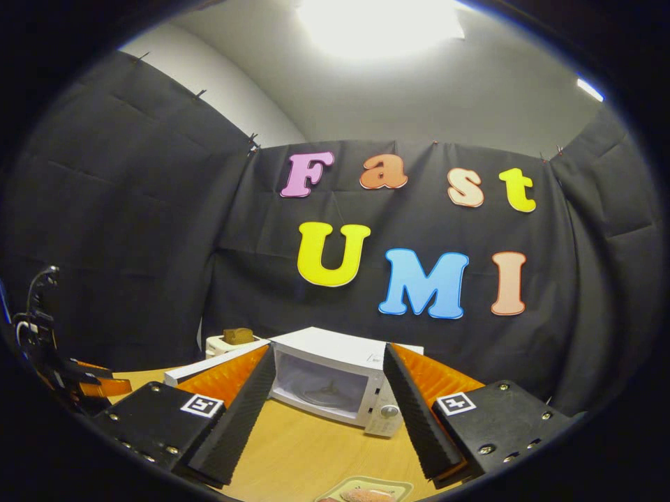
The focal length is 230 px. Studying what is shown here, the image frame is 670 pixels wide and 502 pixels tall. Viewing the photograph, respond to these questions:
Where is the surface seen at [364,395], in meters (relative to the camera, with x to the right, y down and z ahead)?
(0.073, 0.385, 0.422)

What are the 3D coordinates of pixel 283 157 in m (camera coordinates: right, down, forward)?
(-0.293, -0.606, 1.157)

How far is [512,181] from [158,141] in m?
1.656

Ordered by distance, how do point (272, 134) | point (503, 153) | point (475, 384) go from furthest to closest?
1. point (272, 134)
2. point (503, 153)
3. point (475, 384)

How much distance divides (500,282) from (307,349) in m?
0.787

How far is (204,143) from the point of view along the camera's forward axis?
0.896 meters

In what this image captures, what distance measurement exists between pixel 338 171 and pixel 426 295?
0.772 meters

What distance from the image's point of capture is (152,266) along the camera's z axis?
820 mm

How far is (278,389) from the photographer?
510 mm

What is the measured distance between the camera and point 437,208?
0.883 metres

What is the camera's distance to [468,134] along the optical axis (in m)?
1.709

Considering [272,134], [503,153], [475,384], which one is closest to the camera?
[475,384]

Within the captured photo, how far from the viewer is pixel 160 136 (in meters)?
0.653

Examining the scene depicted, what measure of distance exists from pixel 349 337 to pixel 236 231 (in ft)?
2.683

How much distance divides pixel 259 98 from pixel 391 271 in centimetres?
223.4

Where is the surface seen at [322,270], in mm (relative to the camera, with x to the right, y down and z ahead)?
(-55, 96, 946)

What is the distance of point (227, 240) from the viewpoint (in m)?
1.088

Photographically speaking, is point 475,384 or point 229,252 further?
point 229,252

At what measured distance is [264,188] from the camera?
1.133 m

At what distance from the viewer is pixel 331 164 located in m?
1.072

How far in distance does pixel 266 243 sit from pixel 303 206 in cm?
26.7

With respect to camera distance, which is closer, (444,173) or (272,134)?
(444,173)

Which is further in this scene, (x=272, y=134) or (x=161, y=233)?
(x=272, y=134)
